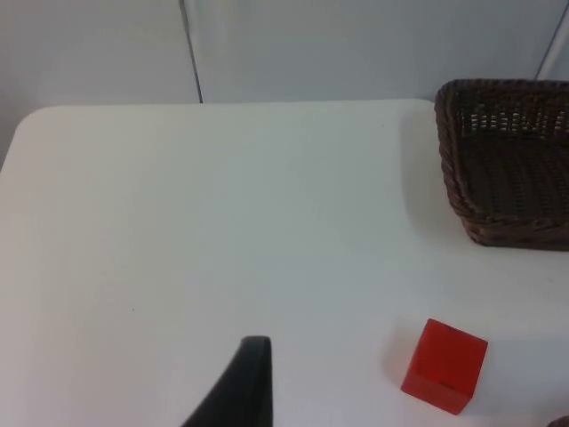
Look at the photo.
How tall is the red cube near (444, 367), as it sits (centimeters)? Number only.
5.0

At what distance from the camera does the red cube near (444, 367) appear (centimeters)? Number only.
42.0

